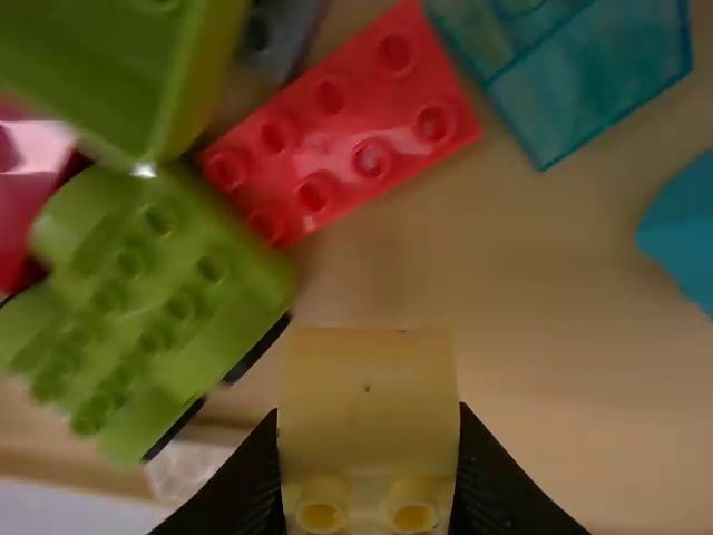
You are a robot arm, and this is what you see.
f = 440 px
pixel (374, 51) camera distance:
8.8 cm
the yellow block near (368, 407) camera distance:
7.6 cm
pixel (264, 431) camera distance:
7.9 cm
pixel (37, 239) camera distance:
9.8 cm
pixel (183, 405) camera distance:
12.5 cm
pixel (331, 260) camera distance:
12.5 cm
